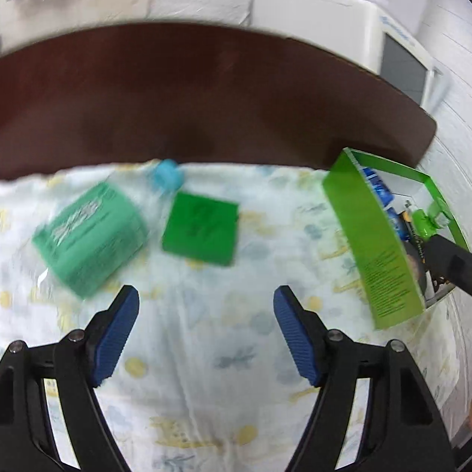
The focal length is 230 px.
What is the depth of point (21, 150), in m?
0.15
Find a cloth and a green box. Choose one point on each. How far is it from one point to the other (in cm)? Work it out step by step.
Cloth: at (205, 390), depth ≈ 13.7 cm
Green box: at (201, 229), depth ≈ 18.7 cm
Offset across the image ≈ 11.6 cm
Depth offset = 18.7 - 13.7 = 5.0 cm
Distance = √(offset across the image² + depth offset²) = √(11.6² + 5.0²) = 12.6 cm
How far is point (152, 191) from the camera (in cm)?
22.1
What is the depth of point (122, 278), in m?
0.17
